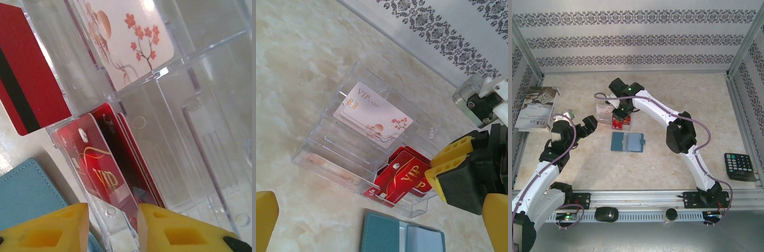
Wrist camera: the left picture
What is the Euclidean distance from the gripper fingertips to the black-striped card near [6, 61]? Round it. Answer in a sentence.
The gap from the gripper tips to the black-striped card near [6, 61] is around 4 inches.
